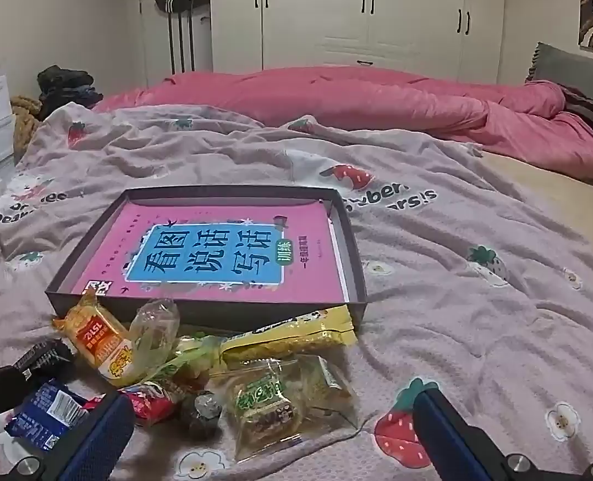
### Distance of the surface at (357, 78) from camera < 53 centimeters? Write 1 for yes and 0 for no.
0

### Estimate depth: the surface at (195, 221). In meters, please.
0.428 meters

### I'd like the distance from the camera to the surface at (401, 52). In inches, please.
92.1 inches

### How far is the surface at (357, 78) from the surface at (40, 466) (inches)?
59.8 inches

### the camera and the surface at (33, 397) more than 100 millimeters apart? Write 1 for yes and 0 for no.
1

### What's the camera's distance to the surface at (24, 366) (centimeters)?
19.8 centimeters

